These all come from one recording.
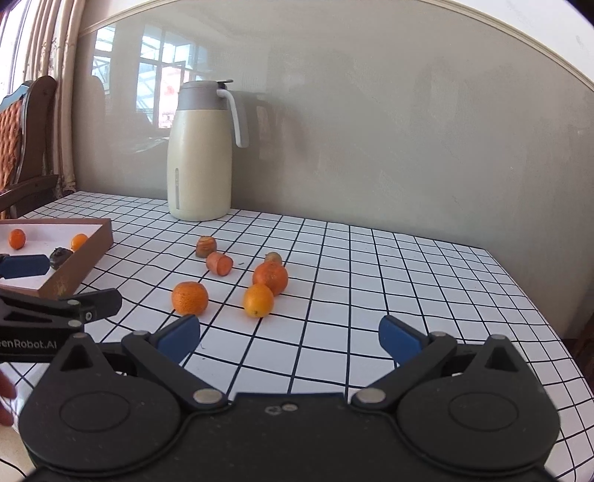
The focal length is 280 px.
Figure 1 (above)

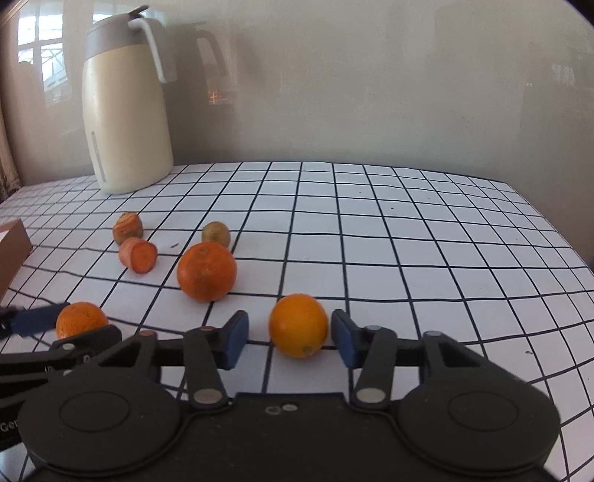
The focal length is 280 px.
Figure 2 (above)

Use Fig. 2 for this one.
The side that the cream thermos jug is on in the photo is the left.
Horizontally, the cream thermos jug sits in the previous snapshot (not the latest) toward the left.
